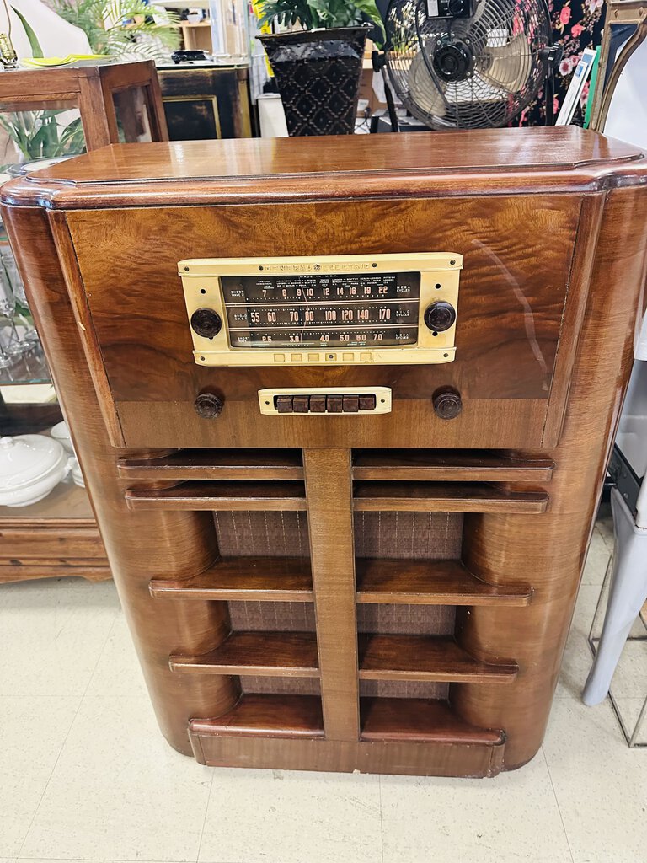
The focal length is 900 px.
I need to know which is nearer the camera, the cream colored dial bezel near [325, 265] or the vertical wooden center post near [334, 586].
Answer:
The cream colored dial bezel
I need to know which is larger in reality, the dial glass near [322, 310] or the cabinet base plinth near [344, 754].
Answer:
The cabinet base plinth
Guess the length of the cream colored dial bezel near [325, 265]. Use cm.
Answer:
About 31.8 cm
